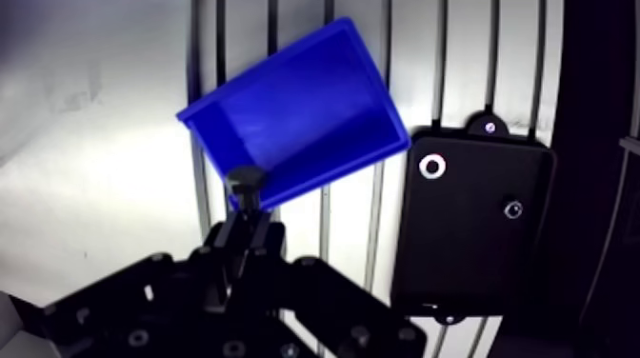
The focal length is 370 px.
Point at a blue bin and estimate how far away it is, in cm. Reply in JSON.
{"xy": [298, 119], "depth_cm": 33.0}
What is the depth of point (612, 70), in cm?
102.6
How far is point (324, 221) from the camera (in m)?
0.373
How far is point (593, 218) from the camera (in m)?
1.256
